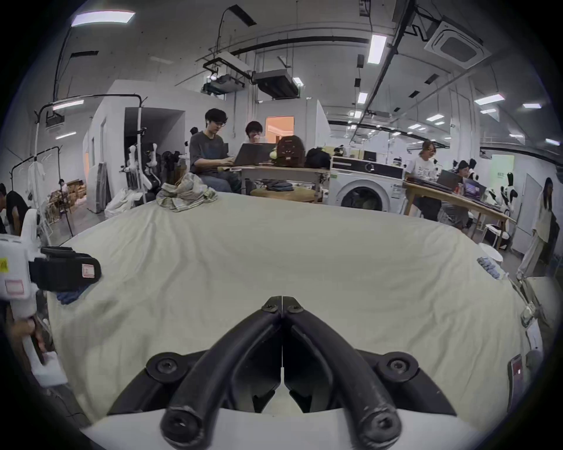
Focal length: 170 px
The distance from the camera to the spot at pixel column 218, row 305 is 0.267 m.
The distance from the camera to the spot at pixel column 195, row 327 is 0.215 m.
The distance from the camera to the spot at pixel column 349, row 135 is 6.490 m.
The distance from the camera to the spot at pixel column 410, row 299 is 0.263 m.
The distance from the camera to the spot at pixel column 181, row 237 is 0.477 m.
The distance from the camera to the spot at pixel column 209, row 193 is 0.861 m.
